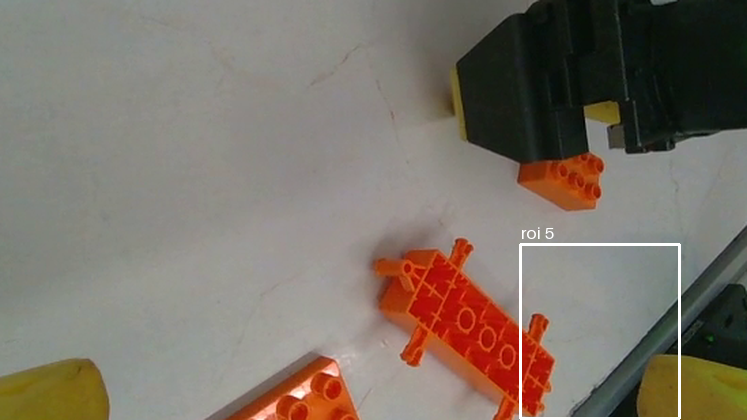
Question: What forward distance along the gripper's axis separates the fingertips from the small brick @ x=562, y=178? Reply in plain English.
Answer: 191 mm in the pointing direction.

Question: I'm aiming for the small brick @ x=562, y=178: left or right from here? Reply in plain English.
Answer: For the small brick @ x=562, y=178, it's right.

